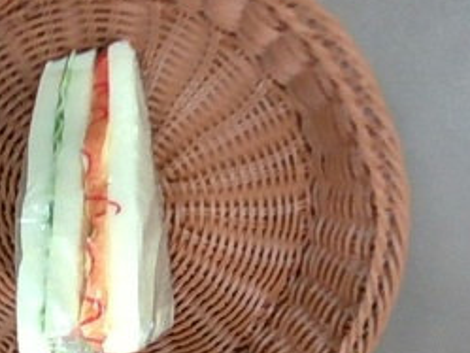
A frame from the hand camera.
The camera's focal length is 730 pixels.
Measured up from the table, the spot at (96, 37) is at 1.5 centimetres.
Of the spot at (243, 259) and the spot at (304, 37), the spot at (243, 259) is lower.
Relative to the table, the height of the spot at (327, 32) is 5.5 centimetres.
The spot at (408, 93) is 0.0 centimetres above the table.
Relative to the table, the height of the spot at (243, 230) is 1.6 centimetres.
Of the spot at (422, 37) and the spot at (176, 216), the spot at (422, 37) is lower.
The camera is 37.7 centimetres above the table.
